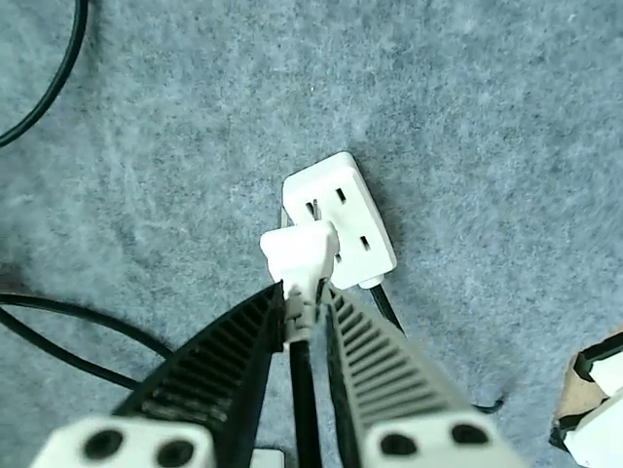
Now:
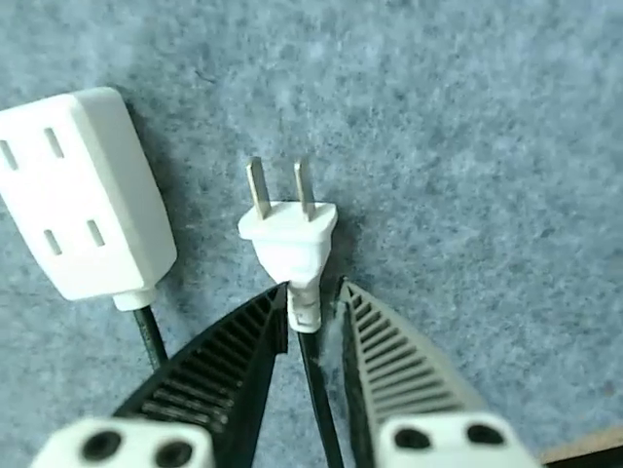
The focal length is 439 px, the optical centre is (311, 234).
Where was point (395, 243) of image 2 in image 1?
[531, 206]
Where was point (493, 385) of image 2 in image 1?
[592, 285]
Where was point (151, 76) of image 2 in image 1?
[379, 131]
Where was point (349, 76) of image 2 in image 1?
[505, 109]
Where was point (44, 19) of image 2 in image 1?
[310, 107]
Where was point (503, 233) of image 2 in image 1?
[599, 188]
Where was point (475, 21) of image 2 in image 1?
[582, 66]
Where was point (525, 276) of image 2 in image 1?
[612, 212]
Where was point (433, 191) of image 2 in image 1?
[556, 170]
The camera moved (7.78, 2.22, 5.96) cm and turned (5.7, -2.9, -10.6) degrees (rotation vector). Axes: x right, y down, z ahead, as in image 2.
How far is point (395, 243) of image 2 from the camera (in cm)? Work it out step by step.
In image 1: (531, 206)
Lens distortion: small
Corrected for the turn = (531, 206) rotated by (-5.7, 2.9, 10.6) degrees = (558, 294)
Shift in x = 558 - 395 = 163 px
Pixels from centre = 558 - 311 = 247 px
Depth = (focal length * move right - pixels from centre * move ahead) / shift = (439 * 7.78 - 247 * 5.96) / 163 = (3415.42 - 1472.12) / 163 = 1943.3 / 163 = 11.9 cm
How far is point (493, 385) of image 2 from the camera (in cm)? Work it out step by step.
In image 1: (592, 285)
Lens distortion: small
Corrected for the turn = (592, 285) rotated by (-5.7, 2.9, 10.6) degrees = (612, 389)
Shift in x = 612 - 493 = 119 px
Pixels from centre = 612 - 311 = 301 px
Depth = (focal length * move right - pixels from centre * move ahead) / shift = (439 * 7.78 - 301 * 5.96) / 119 = (3415.42 - 1793.96) / 119 = 1621.46 / 119 = 13.6 cm
